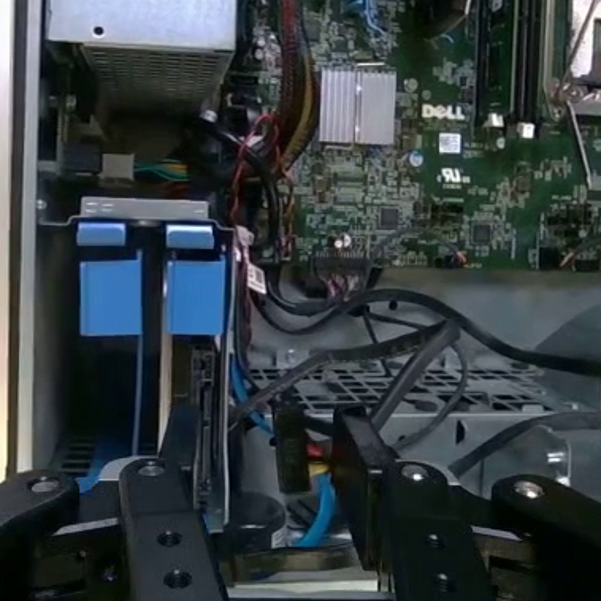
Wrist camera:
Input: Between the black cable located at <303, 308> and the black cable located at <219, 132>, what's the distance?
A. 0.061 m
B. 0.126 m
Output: B. 0.126 m
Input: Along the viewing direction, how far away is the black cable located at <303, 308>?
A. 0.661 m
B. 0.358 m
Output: B. 0.358 m
